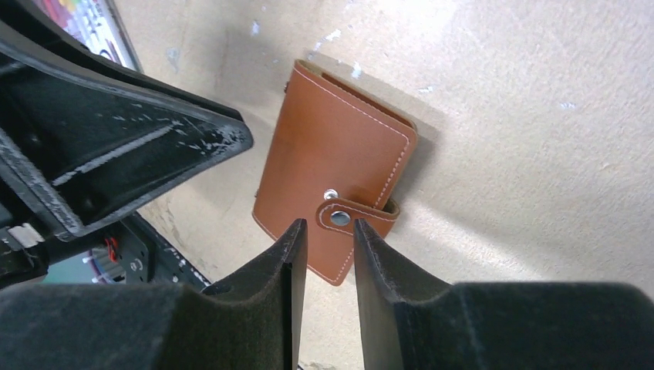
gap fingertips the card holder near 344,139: 4.4 cm.
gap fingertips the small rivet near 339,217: 1.7 cm.
